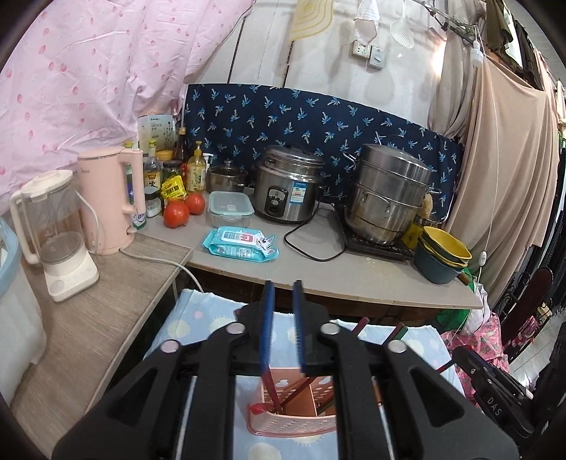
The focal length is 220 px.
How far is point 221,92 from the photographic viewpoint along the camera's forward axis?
2.750 feet

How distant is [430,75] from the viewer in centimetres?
77.0

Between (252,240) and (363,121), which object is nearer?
(252,240)

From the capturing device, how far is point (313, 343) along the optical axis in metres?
0.07

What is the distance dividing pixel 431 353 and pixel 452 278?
0.37 meters

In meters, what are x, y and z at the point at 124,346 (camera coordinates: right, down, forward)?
(-0.256, 0.189, 0.241)

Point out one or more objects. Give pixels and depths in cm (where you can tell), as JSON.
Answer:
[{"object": "pale pink electric kettle", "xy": [109, 197], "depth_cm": 36.4}, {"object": "long grey counter", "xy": [336, 276], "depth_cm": 58.6}, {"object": "wood-grain side counter", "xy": [105, 301], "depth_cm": 29.6}, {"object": "stacked steel steamer pot", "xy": [385, 195], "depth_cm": 63.3}, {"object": "steel rice cooker", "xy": [288, 187], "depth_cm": 72.2}, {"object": "pink spotted curtain", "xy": [88, 71]}]

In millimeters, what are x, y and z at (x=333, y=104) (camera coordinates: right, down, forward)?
(217, -549, 824)

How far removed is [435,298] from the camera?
22.24 inches

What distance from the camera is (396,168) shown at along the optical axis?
59.1 cm

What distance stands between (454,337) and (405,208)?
663 millimetres

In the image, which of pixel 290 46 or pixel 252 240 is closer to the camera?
pixel 252 240

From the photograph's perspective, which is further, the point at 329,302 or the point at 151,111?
the point at 151,111

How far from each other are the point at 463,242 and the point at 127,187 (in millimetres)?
1438

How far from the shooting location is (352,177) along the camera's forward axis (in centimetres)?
74.8

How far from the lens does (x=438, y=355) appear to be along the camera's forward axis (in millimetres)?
385

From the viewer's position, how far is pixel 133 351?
0.28 meters

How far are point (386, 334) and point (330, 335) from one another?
0.49 m
